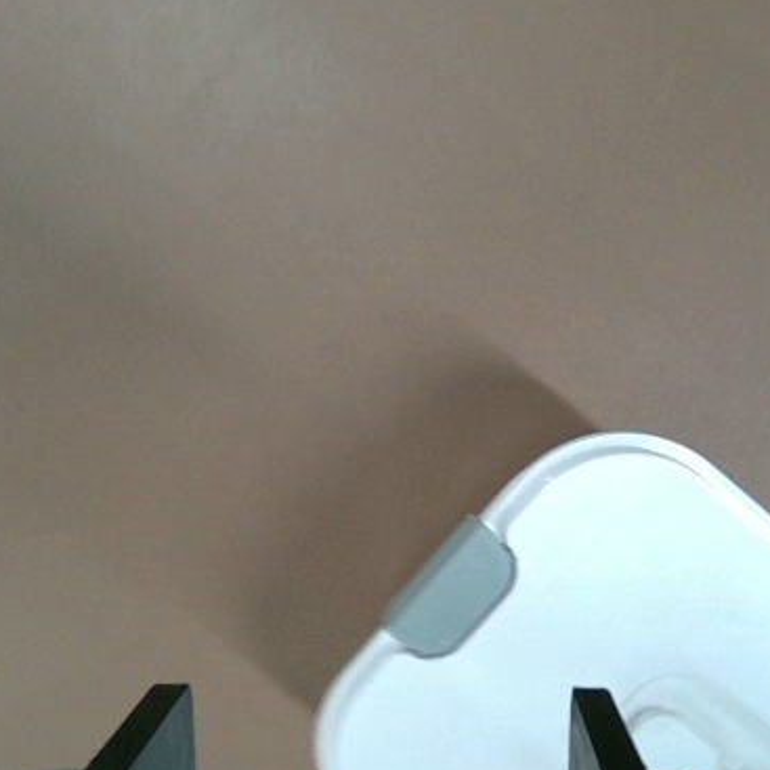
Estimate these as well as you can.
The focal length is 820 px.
distance from camera to the clip at <454, 586> in m? Answer in JSON. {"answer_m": 0.354}
I want to know how far the lid at <760, 617> is from the camera. Measure in m. Answer in JSON. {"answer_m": 0.367}
open gripper how much for the clip at <454, 586> in m? Answer in JSON. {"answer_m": 0.034}
how far the clip at <454, 586> from the lid at <760, 617>
Measure in m. Answer in JSON. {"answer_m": 0.141}
Give me a length estimate for the clip at <454, 586>. Measure in m. Answer in JSON. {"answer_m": 0.065}
